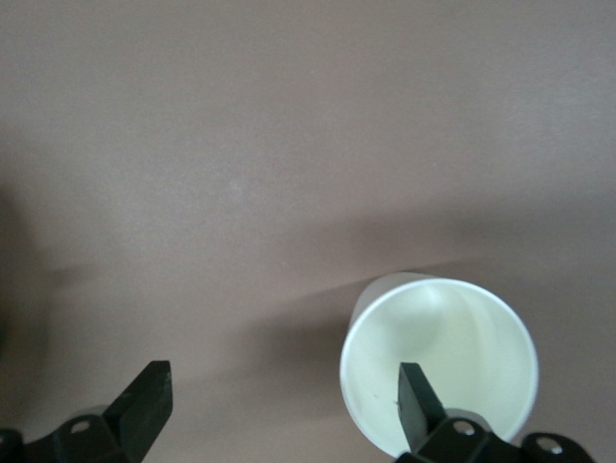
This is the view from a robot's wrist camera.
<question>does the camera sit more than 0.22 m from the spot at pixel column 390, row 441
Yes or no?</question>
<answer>no</answer>
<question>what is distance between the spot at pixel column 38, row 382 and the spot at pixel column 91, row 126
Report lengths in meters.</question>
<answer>~0.169 m</answer>
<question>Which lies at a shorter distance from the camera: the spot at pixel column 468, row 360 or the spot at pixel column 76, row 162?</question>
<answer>The spot at pixel column 468, row 360 sits closer.</answer>
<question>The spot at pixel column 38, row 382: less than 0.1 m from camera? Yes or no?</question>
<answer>no</answer>
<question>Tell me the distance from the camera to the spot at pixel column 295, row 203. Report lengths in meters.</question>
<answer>I'd estimate 0.234 m.</answer>
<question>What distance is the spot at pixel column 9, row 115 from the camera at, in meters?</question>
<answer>It's roughly 0.242 m from the lens.</answer>
